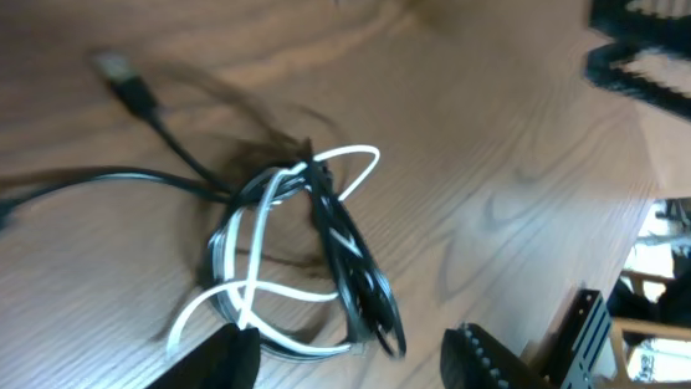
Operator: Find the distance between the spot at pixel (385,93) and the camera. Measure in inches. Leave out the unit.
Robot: 12.8
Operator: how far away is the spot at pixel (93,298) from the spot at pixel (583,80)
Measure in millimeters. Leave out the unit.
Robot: 615
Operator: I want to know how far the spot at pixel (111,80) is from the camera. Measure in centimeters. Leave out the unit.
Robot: 20.9
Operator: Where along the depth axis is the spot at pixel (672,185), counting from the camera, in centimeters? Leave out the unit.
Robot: 70.7
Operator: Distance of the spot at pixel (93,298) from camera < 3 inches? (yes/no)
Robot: No.
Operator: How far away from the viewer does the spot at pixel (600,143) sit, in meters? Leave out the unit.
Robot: 0.577
